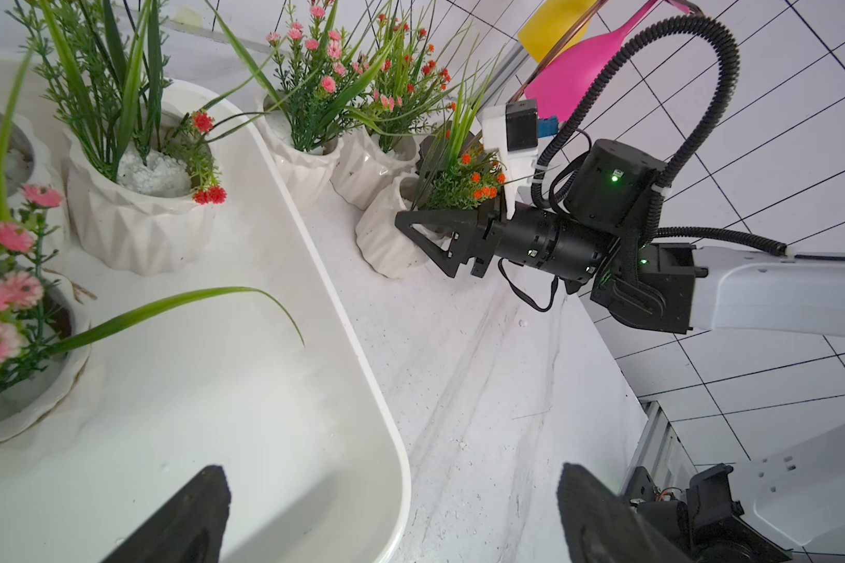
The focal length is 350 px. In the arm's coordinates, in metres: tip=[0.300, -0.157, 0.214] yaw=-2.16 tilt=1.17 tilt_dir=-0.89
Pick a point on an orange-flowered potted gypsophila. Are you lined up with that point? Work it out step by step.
Orange-flowered potted gypsophila: at (383, 241)
Spot straight below the gripper: (217, 514)
Gap right in the image ≈ 0.102 m
Gap up in the image ≈ 0.236 m
Image right, in the arm's axes = (cos(yaw), sin(yaw)) = (cos(-2.16), sin(-2.16)) = (-0.556, -0.831)
Image up, in the arm's axes = (-sin(yaw), cos(yaw)) = (0.831, -0.556)
Move = gap right × image right + gap up × image up = 0.102 × (-0.556, -0.831) + 0.236 × (0.831, -0.556) = (0.139, -0.216) m
New position = tip + move = (0.300, -0.157) + (0.139, -0.216) = (0.439, -0.373) m
Length of the move = √(0.139² + (-0.216)²) = 0.257 m
Lined up (within 0.02 m)? 0.257 ≥ 0.02, so no
